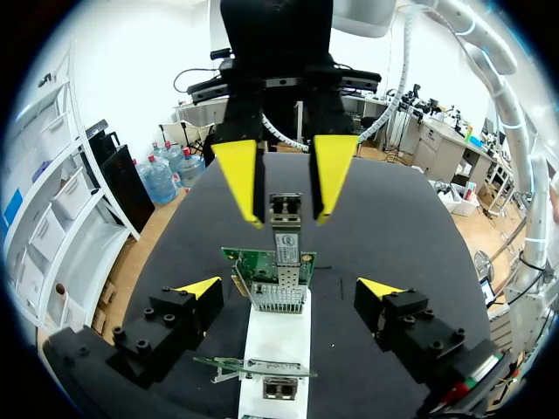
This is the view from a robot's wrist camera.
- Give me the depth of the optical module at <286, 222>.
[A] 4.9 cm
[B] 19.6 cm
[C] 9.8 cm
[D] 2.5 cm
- C
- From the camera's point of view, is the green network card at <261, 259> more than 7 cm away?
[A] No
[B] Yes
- B
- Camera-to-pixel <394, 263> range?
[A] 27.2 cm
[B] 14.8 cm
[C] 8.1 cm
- A
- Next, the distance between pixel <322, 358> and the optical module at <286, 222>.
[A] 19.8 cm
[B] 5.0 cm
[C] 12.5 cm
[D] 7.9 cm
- A
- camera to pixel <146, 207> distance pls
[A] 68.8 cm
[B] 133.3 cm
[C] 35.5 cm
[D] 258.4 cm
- B
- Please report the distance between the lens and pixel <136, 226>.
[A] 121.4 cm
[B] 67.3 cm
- A
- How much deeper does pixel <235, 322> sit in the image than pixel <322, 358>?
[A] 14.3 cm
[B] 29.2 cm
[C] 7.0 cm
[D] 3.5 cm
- D
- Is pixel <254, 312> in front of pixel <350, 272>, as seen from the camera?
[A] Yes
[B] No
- A
